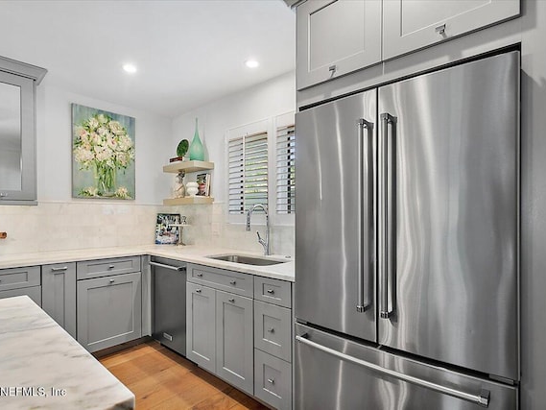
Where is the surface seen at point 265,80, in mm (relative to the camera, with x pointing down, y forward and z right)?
(-1110, 3101, -69)

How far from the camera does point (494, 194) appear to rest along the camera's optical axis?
1174 mm

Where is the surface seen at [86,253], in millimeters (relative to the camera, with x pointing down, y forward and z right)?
(430, 3043, -1639)

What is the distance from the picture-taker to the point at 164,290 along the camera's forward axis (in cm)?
312

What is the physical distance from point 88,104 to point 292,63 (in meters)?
2.15

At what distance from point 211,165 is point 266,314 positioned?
1.86 m

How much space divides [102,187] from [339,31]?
289 cm

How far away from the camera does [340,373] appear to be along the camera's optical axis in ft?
5.27

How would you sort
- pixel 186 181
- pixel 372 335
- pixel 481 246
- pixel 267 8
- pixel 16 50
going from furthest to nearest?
1. pixel 186 181
2. pixel 16 50
3. pixel 267 8
4. pixel 372 335
5. pixel 481 246

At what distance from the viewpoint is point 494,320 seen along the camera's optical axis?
1172 millimetres

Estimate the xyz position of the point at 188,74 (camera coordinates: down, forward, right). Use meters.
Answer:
(-1.10, 2.93, -0.71)

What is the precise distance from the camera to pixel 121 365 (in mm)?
2918

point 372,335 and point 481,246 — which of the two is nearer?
point 481,246

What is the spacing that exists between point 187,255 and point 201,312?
48 centimetres

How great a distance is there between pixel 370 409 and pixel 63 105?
11.6 feet

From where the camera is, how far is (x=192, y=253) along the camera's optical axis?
3.13 m

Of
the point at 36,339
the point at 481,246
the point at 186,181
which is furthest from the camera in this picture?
the point at 186,181

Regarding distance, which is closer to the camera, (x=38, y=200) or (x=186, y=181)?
(x=38, y=200)

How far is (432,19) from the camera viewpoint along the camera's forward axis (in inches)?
53.7

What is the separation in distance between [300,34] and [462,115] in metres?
1.00

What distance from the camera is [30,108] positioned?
9.22 ft

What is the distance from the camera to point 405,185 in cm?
138

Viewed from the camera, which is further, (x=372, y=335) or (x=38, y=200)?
(x=38, y=200)
